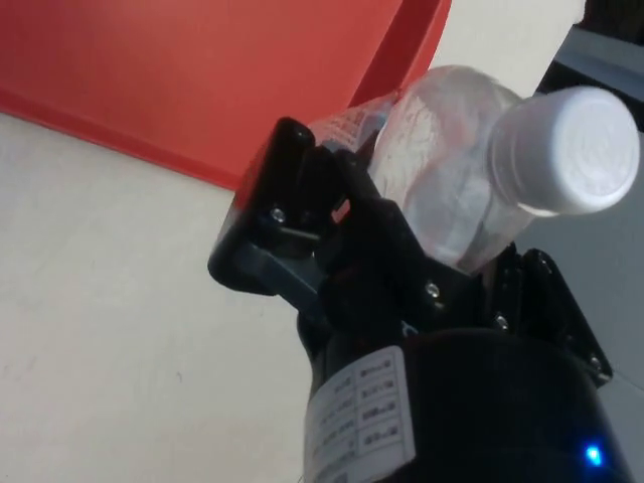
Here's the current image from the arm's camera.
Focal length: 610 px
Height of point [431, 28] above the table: 1.4 in
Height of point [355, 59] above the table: 0.0 in
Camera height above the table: 14.7 in
